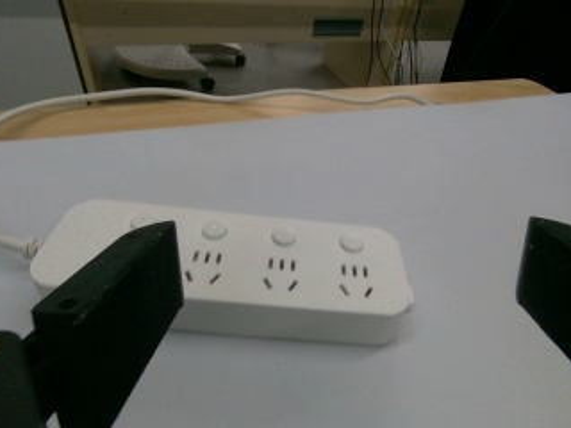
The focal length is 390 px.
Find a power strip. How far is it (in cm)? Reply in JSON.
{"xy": [302, 280], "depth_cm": 21.2}
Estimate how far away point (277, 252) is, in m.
0.226
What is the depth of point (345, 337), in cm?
21.5
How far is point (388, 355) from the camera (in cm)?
21.9
